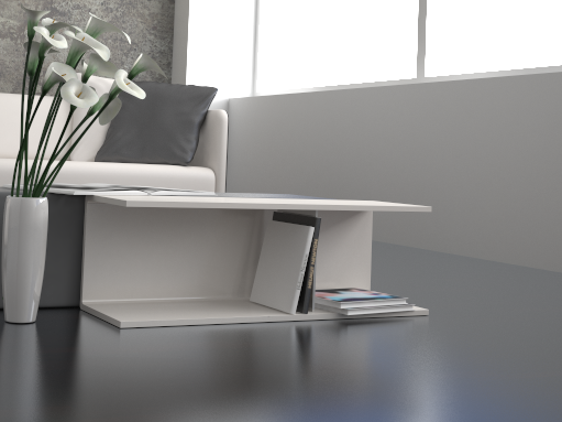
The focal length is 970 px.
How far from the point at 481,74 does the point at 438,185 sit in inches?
24.5

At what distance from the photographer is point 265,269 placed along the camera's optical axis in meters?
2.84

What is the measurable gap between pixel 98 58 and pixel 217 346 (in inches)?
31.4

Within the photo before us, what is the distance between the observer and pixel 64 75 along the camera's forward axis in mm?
2284

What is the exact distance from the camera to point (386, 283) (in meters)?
3.64

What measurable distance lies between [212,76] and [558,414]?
557 centimetres

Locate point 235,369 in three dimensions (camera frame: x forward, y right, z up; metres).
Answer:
(2.05, -0.10, -0.32)

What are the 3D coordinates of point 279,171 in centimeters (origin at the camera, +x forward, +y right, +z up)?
(654, -1, 27)

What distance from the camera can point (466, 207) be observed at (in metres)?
4.90

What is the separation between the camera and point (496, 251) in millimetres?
4719

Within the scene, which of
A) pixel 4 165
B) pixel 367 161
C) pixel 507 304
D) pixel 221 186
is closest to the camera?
pixel 507 304

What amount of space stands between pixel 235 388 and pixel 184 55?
5450mm

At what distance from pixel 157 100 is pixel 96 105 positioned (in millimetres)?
2302

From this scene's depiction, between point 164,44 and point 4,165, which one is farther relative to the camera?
point 164,44

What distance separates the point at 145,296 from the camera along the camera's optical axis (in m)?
2.76

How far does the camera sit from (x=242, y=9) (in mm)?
7242

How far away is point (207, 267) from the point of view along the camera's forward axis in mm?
2860

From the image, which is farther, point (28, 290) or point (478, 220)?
point (478, 220)

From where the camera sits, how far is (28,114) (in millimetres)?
2314

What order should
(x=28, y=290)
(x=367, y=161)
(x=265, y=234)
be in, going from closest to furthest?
(x=28, y=290) < (x=265, y=234) < (x=367, y=161)

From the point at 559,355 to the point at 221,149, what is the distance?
96.7 inches

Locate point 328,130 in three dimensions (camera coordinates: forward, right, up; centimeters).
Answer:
(601, 29, 50)

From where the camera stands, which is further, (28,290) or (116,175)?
(116,175)
